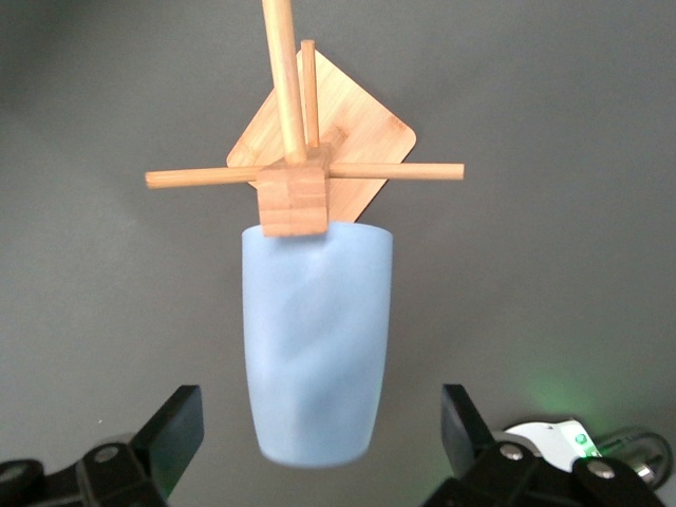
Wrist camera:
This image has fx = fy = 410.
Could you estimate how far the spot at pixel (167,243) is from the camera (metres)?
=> 0.500 metres
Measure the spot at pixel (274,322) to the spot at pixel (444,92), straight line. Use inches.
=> 14.9 inches
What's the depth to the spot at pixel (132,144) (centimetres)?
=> 46.4 centimetres
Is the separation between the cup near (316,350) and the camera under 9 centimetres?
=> No
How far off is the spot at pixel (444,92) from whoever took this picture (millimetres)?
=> 455 millimetres
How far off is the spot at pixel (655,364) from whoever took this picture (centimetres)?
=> 56.2 centimetres
